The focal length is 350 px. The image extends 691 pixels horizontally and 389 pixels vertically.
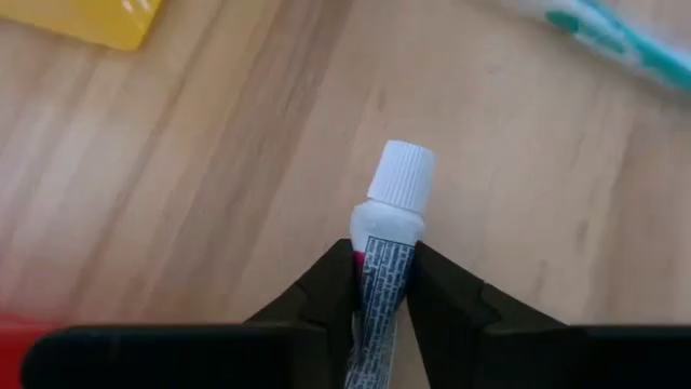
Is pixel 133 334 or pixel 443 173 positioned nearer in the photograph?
pixel 133 334

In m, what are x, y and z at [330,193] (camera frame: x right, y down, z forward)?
(-0.006, -0.001, 0.117)

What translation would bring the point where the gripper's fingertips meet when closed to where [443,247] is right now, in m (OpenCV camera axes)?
(0.020, -0.003, 0.002)

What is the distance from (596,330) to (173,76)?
14.2 cm

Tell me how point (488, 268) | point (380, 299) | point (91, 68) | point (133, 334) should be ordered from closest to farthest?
point (133, 334) < point (380, 299) < point (488, 268) < point (91, 68)

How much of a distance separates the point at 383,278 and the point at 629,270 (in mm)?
81

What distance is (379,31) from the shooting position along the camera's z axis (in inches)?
5.10

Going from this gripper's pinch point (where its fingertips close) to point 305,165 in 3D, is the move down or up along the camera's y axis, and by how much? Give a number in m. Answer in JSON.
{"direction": "up", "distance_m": 0.030}

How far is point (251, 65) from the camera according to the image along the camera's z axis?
128 millimetres

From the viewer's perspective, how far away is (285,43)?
0.130 meters

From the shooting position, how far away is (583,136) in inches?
4.64

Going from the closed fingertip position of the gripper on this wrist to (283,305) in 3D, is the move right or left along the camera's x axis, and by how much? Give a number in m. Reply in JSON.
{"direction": "left", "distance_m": 0.022}

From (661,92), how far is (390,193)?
0.108 m

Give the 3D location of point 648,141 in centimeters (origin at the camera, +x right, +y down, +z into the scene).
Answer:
(10.1, -1.9, 11.7)

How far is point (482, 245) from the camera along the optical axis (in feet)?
0.365

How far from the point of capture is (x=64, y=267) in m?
0.114

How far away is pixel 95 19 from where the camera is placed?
115 millimetres

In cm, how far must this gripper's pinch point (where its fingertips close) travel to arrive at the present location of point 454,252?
2.4

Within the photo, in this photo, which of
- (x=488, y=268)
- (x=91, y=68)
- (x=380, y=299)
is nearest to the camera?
(x=380, y=299)

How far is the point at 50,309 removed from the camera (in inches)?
4.38

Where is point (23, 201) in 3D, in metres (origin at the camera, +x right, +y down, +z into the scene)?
(-0.112, 0.001, 0.120)

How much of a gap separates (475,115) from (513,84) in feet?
0.060

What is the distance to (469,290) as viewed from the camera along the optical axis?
7.1 centimetres

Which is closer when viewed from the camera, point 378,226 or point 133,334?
point 133,334

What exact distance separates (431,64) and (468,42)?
0.054ft

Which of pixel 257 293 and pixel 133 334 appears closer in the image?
pixel 133 334

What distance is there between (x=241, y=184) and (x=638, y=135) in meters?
0.136
